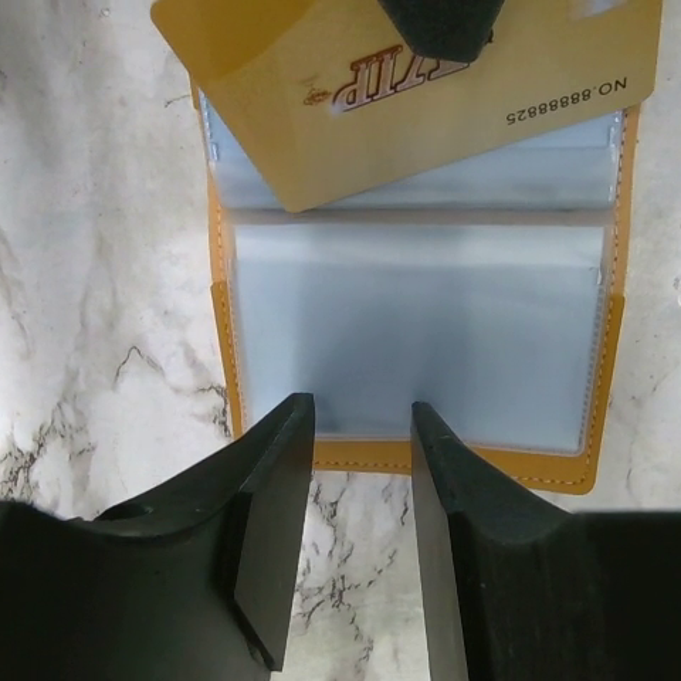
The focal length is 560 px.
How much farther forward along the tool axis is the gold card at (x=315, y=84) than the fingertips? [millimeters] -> 25 mm
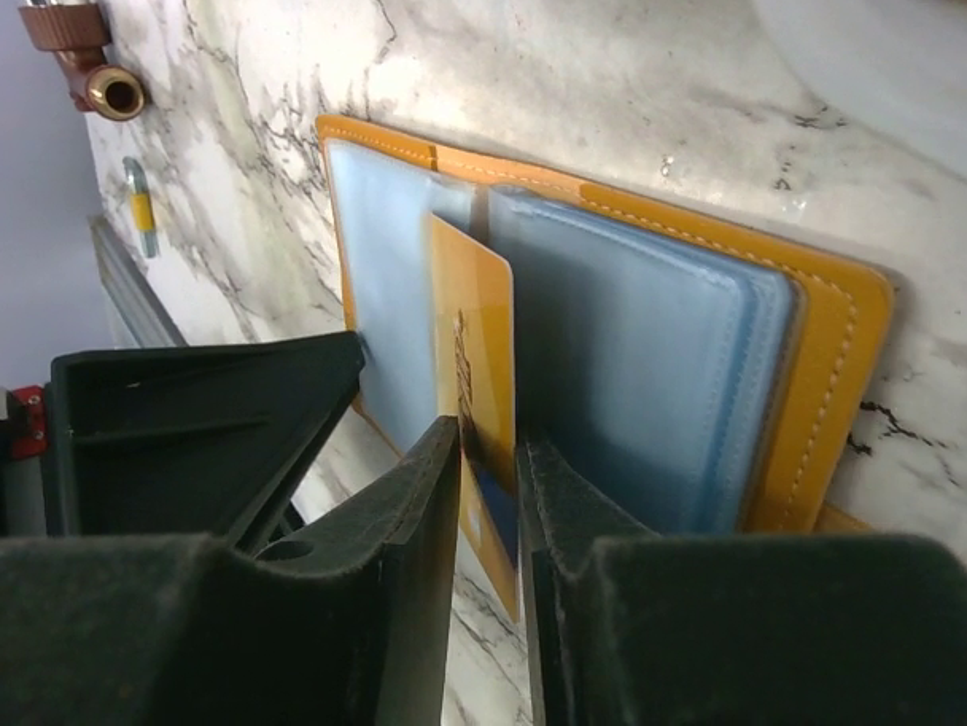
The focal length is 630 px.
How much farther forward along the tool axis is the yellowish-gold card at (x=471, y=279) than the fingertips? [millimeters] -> 14 mm
